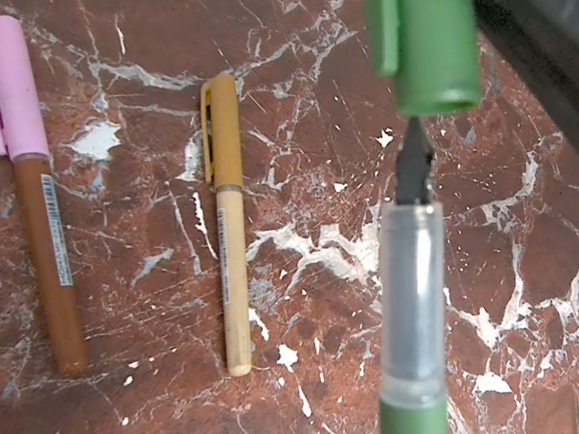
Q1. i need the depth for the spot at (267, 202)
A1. about 28.1 cm

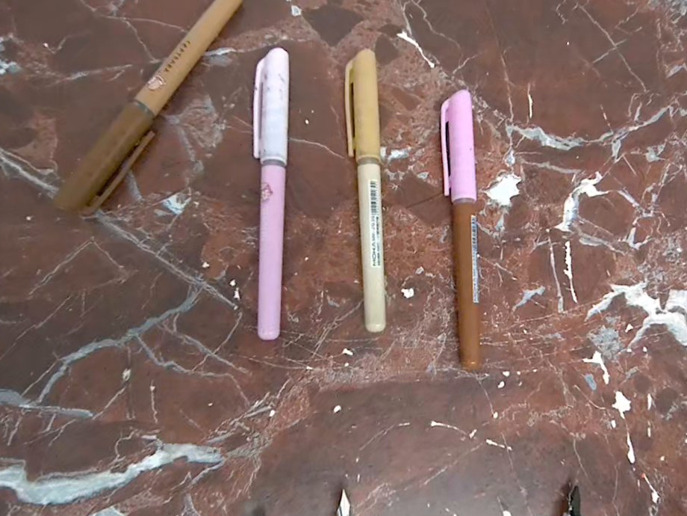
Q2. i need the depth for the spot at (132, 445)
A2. about 23.9 cm

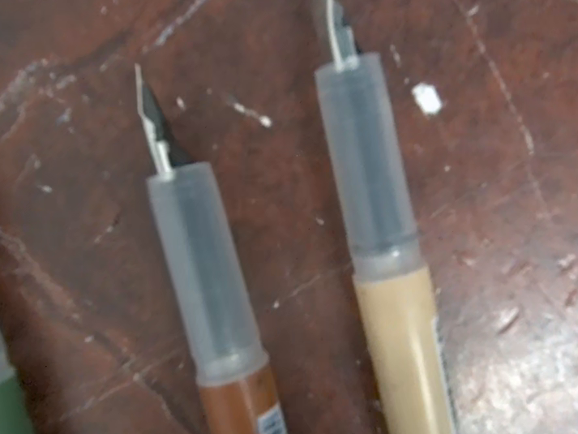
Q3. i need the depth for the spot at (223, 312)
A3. about 8.8 cm

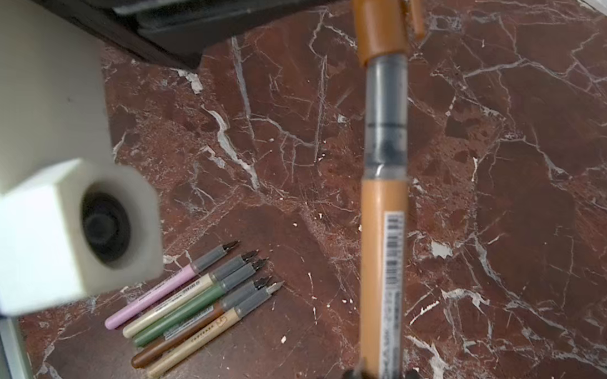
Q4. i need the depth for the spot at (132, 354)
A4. about 35.9 cm

